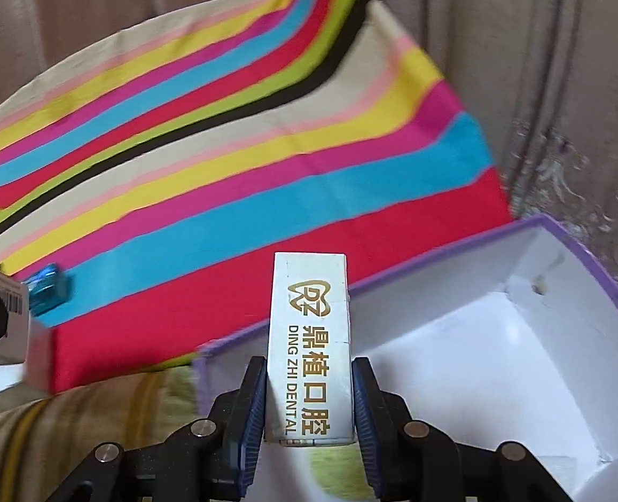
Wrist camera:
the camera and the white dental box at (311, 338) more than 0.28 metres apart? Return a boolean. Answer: false
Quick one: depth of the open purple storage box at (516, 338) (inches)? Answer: 11.0
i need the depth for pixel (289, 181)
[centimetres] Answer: 29.7
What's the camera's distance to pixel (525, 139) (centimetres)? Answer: 77.8
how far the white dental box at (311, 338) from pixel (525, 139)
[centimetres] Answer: 98.7
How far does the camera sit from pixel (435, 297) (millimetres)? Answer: 265
